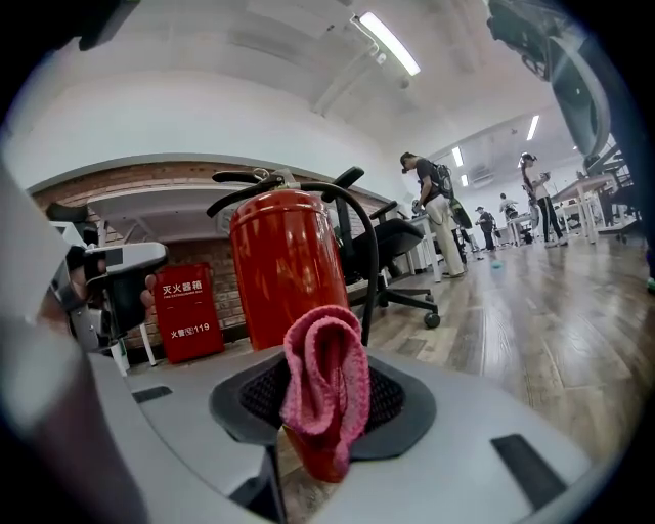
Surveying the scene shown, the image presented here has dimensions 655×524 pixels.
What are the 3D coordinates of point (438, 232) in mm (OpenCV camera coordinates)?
(1238, -381, 1454)

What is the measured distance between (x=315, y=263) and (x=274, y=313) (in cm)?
6.0

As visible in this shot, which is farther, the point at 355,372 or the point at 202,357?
the point at 202,357

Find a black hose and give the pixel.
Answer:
[372, 257]

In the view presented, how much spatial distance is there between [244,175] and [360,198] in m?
2.079

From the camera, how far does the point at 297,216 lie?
141 mm

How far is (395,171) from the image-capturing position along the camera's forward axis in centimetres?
265.9

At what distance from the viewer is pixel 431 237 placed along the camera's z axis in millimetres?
1446

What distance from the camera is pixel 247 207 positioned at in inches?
5.47

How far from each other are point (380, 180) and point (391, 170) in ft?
2.455

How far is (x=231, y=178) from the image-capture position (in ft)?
0.618

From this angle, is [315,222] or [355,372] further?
[315,222]

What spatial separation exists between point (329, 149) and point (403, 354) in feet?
7.063

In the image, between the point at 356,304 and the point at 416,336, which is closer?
the point at 416,336

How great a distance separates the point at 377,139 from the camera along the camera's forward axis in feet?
8.289

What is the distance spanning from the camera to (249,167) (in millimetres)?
1153

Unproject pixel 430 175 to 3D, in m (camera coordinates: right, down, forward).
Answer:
(1.145, -1.005, 1.352)

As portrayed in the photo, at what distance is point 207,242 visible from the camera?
90.9cm
